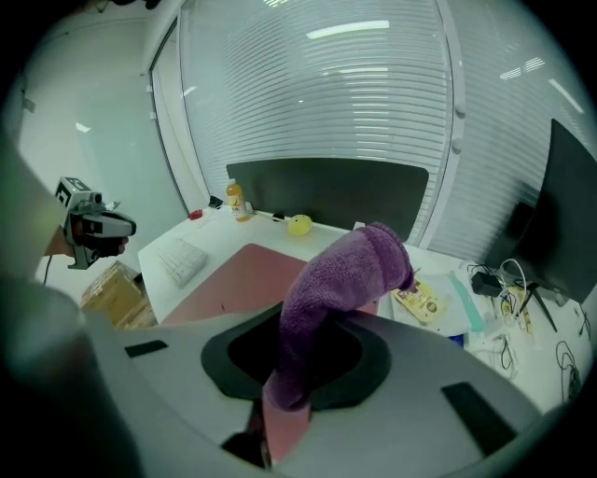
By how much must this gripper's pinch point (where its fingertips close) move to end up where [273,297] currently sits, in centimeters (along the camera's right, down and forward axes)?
(-5.5, 9.2, 21.2)

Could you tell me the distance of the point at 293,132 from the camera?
1.336 ft

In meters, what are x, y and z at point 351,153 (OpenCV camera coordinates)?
(0.150, -0.242, 0.365)

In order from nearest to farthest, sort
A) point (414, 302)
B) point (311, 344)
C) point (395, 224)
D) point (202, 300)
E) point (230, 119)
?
point (311, 344), point (414, 302), point (202, 300), point (395, 224), point (230, 119)

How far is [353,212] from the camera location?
0.436 meters

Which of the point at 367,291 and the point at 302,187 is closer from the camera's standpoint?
the point at 367,291

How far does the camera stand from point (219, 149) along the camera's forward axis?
61.3cm

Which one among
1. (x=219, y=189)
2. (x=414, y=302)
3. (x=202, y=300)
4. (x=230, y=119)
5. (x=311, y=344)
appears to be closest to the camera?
(x=311, y=344)

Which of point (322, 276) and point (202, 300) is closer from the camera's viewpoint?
point (322, 276)

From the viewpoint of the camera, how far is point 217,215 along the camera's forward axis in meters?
0.730

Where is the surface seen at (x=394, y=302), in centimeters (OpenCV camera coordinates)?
(18.8, 13.2, 23.5)

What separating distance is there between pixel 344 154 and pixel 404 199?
21.4 cm

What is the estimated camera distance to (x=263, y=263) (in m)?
0.411

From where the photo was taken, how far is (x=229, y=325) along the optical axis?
6.0 cm

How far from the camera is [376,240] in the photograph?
82 mm

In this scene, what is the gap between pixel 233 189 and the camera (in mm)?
547

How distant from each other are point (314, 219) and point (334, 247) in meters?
0.454

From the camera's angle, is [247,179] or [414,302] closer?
[414,302]

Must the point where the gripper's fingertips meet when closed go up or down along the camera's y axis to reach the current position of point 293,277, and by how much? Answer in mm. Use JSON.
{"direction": "down", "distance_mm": 55}

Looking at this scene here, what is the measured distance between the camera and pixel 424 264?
1.097 ft

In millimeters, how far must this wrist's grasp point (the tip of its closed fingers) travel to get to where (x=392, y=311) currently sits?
277

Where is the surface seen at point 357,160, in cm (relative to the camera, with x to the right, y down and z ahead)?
(15.7, -20.7, 34.0)

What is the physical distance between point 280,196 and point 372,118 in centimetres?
41.2

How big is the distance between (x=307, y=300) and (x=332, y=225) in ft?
1.496

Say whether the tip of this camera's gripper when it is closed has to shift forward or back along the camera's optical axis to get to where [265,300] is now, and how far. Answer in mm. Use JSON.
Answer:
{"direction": "forward", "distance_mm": 207}

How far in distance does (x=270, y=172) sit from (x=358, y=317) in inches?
21.44

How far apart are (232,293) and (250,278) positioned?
6.2 cm
